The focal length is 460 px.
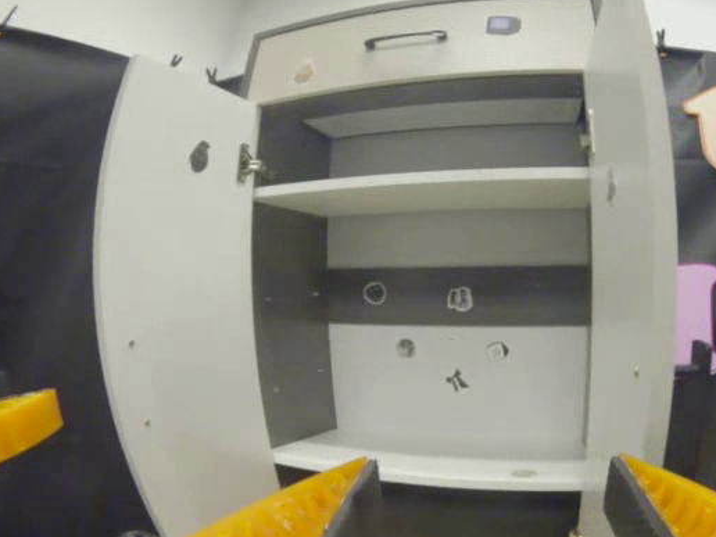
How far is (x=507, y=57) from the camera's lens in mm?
380

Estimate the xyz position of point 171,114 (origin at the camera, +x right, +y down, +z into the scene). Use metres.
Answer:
(-0.183, -0.166, 0.384)

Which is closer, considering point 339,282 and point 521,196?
point 521,196

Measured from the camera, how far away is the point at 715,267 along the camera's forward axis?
63.7cm

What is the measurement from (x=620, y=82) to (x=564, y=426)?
0.58 meters

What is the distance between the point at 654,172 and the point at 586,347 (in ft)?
1.66

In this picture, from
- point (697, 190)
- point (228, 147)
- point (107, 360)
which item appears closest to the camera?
point (107, 360)

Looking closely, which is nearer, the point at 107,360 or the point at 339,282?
the point at 107,360

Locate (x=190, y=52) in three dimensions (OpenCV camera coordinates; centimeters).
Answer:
(-26.1, -35.4, 56.1)

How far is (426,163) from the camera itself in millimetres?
628

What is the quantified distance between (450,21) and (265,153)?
0.26m

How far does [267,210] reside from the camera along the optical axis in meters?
0.55

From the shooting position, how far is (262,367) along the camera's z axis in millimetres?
537

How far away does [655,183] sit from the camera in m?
0.16

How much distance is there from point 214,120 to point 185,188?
0.296 ft

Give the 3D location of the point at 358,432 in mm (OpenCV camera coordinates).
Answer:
(-7, 290, 685)

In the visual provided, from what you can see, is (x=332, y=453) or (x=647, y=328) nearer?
(x=647, y=328)

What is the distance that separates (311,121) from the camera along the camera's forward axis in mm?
574

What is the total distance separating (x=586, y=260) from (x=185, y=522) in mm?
624

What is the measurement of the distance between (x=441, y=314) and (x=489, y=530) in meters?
0.36

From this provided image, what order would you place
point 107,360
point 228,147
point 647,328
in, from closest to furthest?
point 647,328 < point 107,360 < point 228,147

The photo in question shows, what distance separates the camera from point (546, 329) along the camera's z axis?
2.000 feet

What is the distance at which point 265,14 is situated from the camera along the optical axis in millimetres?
588
